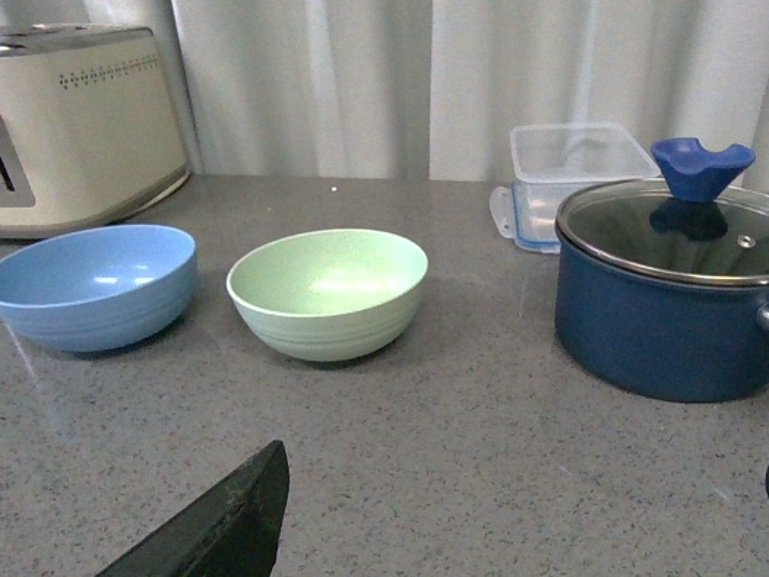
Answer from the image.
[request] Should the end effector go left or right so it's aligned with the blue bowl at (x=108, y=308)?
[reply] Left
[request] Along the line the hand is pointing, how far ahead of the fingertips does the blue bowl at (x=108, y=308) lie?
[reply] 24.4 centimeters
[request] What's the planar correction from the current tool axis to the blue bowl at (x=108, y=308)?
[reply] Left: 23.5 centimeters, down: 10.2 centimeters
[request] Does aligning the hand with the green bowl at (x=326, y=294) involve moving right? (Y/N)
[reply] N
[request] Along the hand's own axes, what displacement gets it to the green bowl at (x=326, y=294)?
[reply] Left: 11.7 centimeters, down: 13.1 centimeters, forward: 32.1 centimeters
